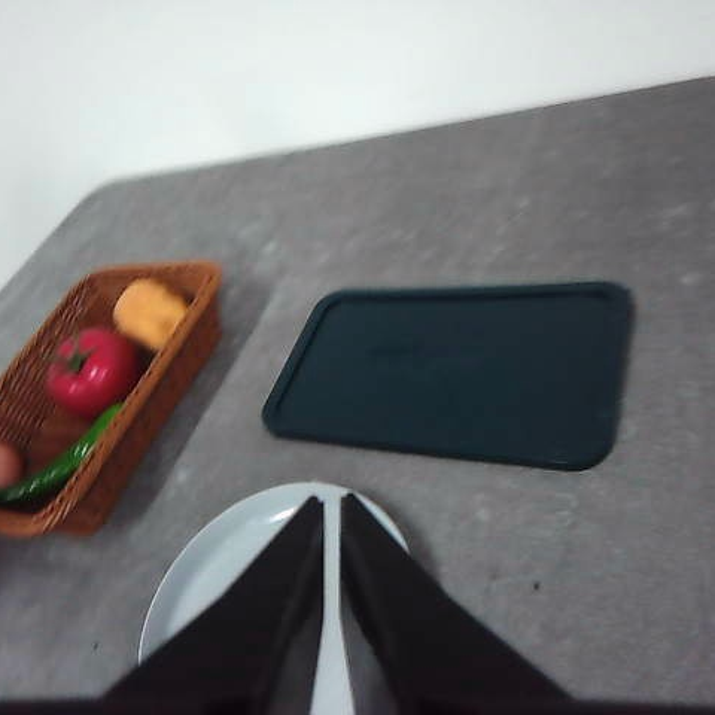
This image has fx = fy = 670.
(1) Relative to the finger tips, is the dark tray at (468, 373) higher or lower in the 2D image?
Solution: In the 2D image, the dark tray at (468, 373) appears higher than the finger tips.
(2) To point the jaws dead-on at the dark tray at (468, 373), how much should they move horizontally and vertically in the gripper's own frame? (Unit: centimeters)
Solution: Go 10.3 cm to the right and 12.0 cm down.
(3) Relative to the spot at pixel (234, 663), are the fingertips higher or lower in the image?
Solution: The fingertips are higher in the image.
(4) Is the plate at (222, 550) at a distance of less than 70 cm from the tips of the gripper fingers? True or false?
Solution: True
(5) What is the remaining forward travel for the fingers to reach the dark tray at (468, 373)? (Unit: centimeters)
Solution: It's 35.4 cm.
